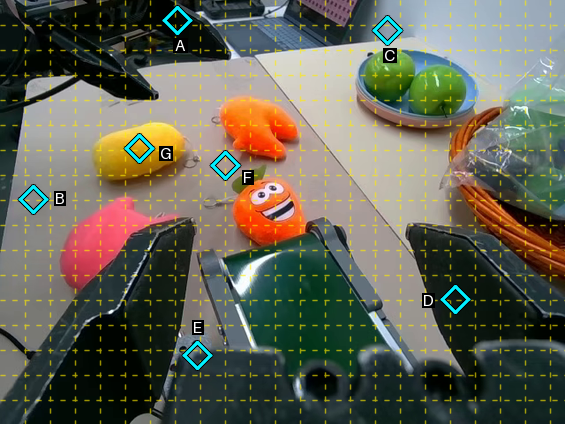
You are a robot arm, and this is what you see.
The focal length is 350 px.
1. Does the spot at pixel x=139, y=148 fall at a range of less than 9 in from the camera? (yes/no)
no
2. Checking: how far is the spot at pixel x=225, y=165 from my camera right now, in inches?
17.3 in
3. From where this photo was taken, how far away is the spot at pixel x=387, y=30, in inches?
34.5 in
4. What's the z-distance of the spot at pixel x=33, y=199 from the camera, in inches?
15.1 in
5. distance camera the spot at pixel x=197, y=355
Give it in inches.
1.9 in
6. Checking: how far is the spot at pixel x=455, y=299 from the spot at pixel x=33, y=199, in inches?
17.1 in
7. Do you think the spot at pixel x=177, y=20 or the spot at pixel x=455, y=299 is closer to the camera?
the spot at pixel x=455, y=299
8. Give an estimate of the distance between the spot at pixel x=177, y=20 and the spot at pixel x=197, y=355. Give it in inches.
10.6 in
